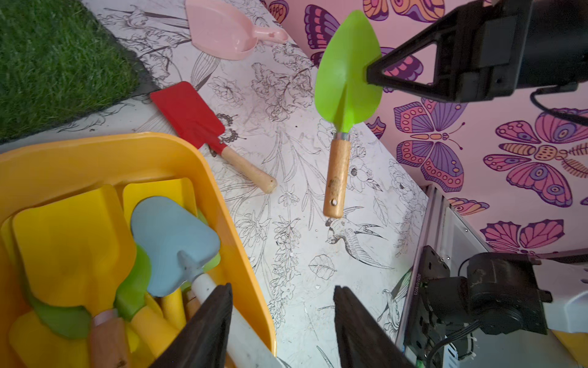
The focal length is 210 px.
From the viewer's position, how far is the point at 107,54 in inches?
9.93

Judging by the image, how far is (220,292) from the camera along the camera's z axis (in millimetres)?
88

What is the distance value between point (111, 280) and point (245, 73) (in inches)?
13.97

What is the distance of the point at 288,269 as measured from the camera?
276 mm

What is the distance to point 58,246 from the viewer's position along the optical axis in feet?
0.55

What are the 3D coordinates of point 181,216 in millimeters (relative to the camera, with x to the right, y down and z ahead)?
(-107, 35, 215)

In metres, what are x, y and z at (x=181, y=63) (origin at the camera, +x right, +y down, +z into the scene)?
(-0.166, -0.177, 0.333)

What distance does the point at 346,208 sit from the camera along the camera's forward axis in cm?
37.3

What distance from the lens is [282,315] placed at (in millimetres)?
248

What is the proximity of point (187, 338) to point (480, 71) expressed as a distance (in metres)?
0.23

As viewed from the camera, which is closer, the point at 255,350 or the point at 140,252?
the point at 255,350

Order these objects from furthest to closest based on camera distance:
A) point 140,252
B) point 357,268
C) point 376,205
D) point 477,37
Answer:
point 376,205 → point 357,268 → point 140,252 → point 477,37

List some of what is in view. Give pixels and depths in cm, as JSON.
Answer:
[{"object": "green blade", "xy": [133, 279], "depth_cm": 17.6}, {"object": "blue shovel", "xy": [172, 243], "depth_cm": 20.4}]

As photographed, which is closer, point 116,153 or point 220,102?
point 116,153

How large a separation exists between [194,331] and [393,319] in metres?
0.36

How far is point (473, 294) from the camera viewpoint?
0.28 metres

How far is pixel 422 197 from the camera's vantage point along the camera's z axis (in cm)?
51.4

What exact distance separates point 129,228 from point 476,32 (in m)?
0.32
